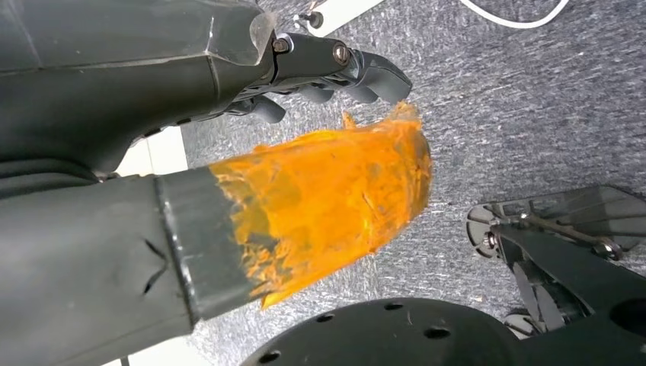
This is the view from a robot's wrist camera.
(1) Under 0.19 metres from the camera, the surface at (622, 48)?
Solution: no
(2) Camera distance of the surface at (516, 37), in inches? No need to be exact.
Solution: 20 inches
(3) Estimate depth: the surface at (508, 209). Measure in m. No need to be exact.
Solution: 0.53 metres
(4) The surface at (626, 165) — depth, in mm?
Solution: 437 millimetres
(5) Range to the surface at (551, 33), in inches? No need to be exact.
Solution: 18 inches
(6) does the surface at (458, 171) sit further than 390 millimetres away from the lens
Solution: yes
